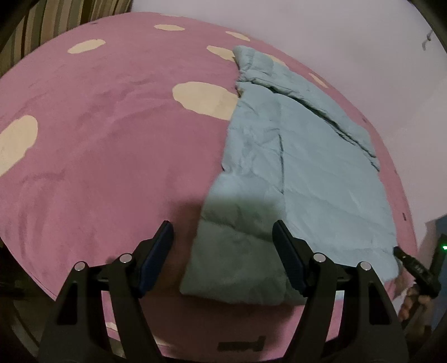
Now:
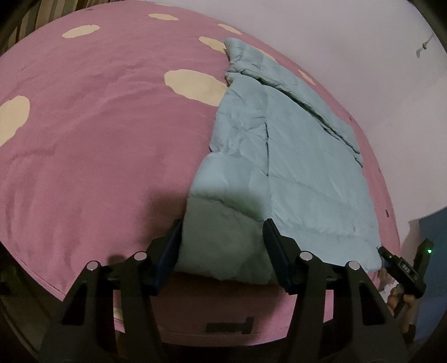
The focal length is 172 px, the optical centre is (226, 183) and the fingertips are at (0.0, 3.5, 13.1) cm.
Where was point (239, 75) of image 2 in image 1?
[250, 85]
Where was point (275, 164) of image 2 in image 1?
[291, 181]
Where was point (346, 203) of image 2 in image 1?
[365, 215]
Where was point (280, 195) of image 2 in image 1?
[297, 215]
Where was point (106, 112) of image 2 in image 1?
[116, 132]
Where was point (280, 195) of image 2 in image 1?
[297, 214]
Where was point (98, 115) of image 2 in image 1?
[107, 136]
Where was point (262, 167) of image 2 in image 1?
[277, 184]
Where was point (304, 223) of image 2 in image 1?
[321, 242]
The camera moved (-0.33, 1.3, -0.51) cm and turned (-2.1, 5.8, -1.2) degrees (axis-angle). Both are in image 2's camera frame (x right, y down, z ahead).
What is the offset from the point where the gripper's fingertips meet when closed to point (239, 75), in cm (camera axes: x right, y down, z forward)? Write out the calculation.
Same point in image 1: (250, 85)
Lens distortion: too large to triangulate
Estimated depth ~ 22.2 cm
Right of the camera ~ 2.0 cm
Down from the camera ~ -16.3 cm
Offset = (right, down, depth) - fingertips = (2.0, -16.3, 22.2) - (0.0, 3.5, 13.1) = (2.0, -19.8, 9.1) cm
Would the fingertips close on that exact spot? no
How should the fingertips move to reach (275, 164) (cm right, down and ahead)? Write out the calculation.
Same point in image 1: (291, 181)
Lens distortion: small
Corrected for the turn = (291, 181) rotated by (2.1, -5.8, 1.2) degrees = (272, 176)
Disparity in y = 176 - 164 = 12 px
Pixels from centre = 176 - 183 = -7 px
Depth = (focal length * move down - pixels from centre * move ahead) / disparity = (172 * 1.3 - (-7) * (-0.51)) / 12 = (223.6 - 3.57) / 12 = 220.03 / 12 = 18.3 cm
Right of the camera ~ 5.4 cm
Down from the camera ~ -2.1 cm
Offset = (right, down, depth) - fingertips = (5.4, -2.1, 18.3) - (0.0, 3.5, 13.1) = (5.4, -5.6, 5.2) cm
Would the fingertips close on that exact spot? no
